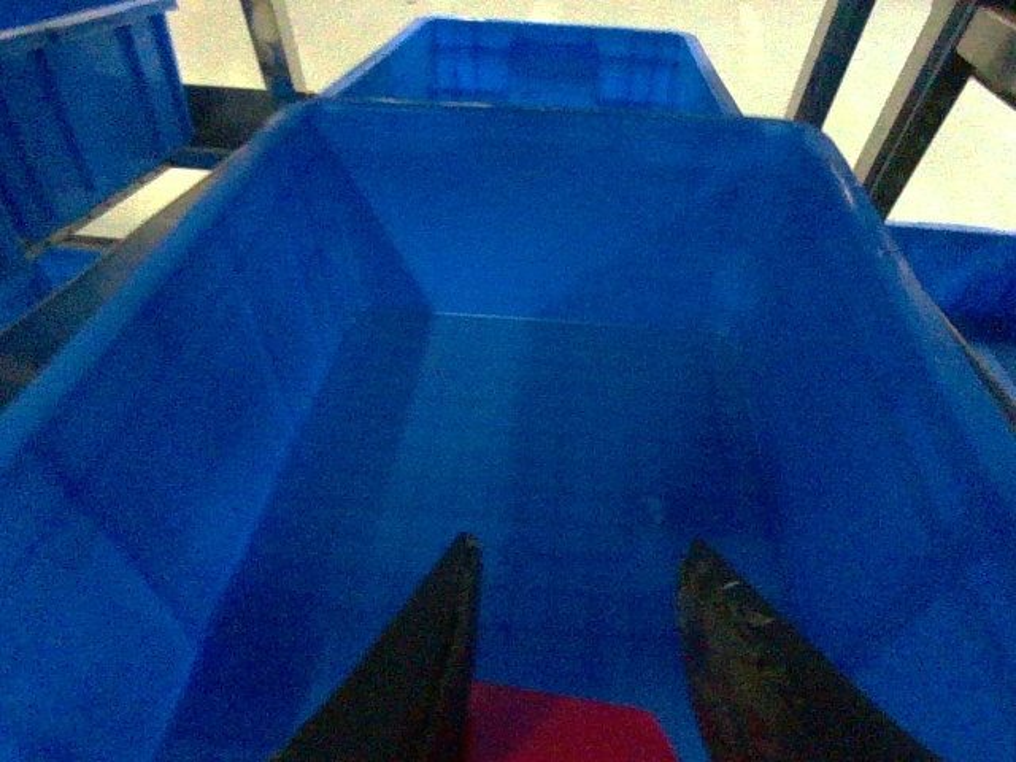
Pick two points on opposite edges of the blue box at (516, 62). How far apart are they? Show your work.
True size ≈ 33.1 cm
Edge pixels: (372, 56), (714, 72)
Size in pixels = sqrt((714 - 372)^2 + (72 - 56)^2) = 342 px
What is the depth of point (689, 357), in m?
0.469
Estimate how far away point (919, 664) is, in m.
0.219
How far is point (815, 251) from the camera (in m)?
0.340
